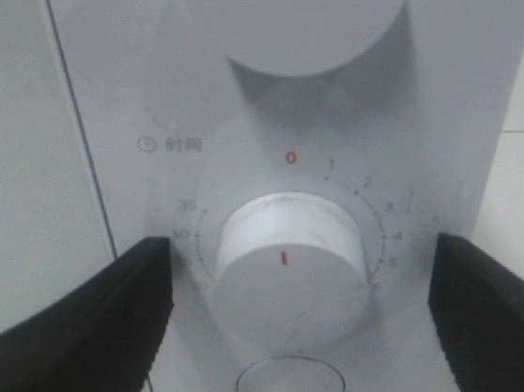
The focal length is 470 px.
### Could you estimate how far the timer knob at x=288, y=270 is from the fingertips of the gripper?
0.5 in

